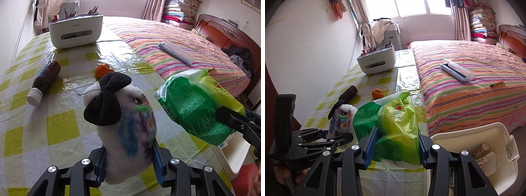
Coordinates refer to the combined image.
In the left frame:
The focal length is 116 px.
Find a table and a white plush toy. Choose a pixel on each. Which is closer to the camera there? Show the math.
Table: pixel (61, 123), depth ≈ 16.7 cm
White plush toy: pixel (127, 129), depth ≈ 8.7 cm
Compare the depths: 8.7 < 16.7
Closer to the camera: white plush toy
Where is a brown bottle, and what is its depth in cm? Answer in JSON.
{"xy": [44, 81], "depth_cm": 17.9}
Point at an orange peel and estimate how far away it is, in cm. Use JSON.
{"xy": [102, 72], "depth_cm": 23.1}
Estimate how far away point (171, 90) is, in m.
0.117
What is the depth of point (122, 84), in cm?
9.5
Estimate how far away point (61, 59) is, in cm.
29.1
